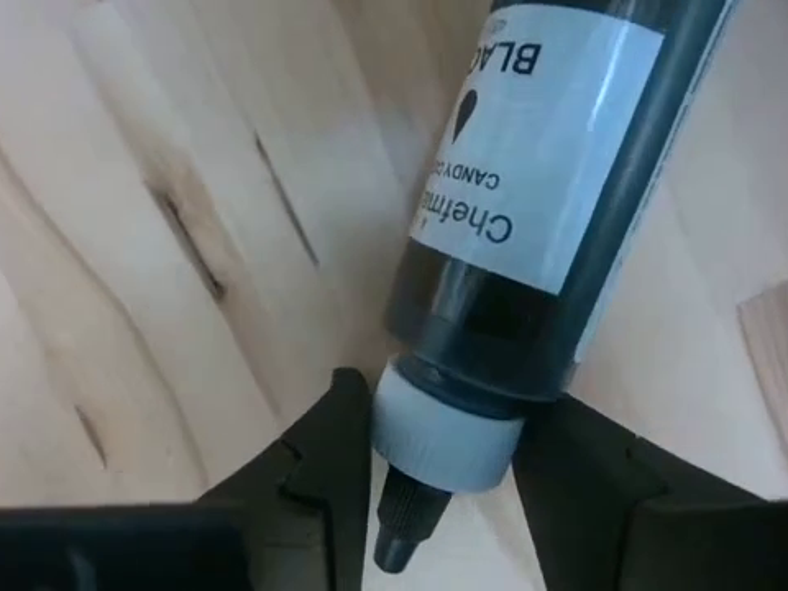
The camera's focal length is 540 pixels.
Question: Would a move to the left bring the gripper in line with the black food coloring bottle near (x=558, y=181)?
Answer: no

